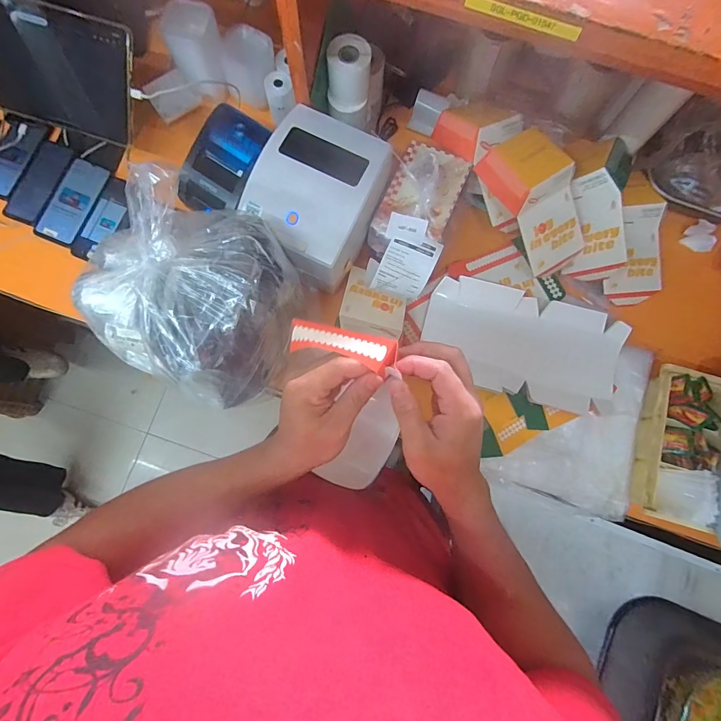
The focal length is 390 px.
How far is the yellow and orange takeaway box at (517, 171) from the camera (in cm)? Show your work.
Edge pixels: (495, 222), (573, 165)
True size parallel to the image plane ≈ 15.1 cm
Size in the image = √((573 - 495)² + (222 - 165)²) = 97 px
Distance from the camera = focal length · true size / size in the image = 390 · 15.1 / 97 = 60.7 cm
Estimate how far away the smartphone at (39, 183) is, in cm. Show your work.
Edge pixels: (61, 144), (16, 220)
True size parallel to the image plane ≈ 16.1 cm
Size in the image = √((61 - 16)² + (220 - 144)²) = 88 px
Distance from the camera = focal length · true size / size in the image = 390 · 16.1 / 88 = 71.4 cm
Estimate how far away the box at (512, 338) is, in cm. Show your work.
Edge pixels: (424, 317), (616, 370)
True size parallel to the image plane ≈ 33.0 cm
Size in the image = √((616 - 424)² + (370 - 317)²) = 199 px
Distance from the camera = focal length · true size / size in the image = 390 · 33.0 / 199 = 64.7 cm
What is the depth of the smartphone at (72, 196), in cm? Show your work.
Edge pixels: (93, 164), (50, 240)
True size parallel to the image plane ≈ 15.9 cm
Size in the image = √((93 - 50)² + (240 - 164)²) = 87 px
Distance from the camera = focal length · true size / size in the image = 390 · 15.9 / 87 = 71.3 cm
